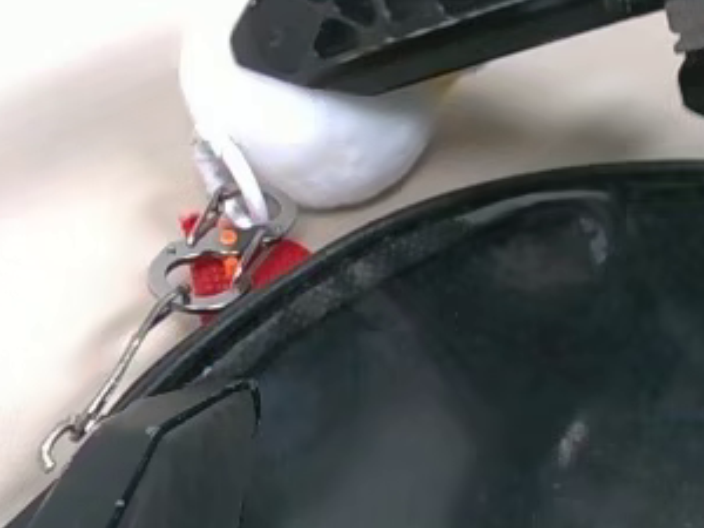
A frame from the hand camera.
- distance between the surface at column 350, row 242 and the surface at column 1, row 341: 5.4 cm
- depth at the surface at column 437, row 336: 12.3 cm
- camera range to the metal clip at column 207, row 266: 14.4 cm
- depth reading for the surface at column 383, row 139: 15.0 cm
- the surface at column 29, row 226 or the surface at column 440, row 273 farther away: the surface at column 29, row 226
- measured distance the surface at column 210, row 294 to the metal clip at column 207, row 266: 0.5 cm
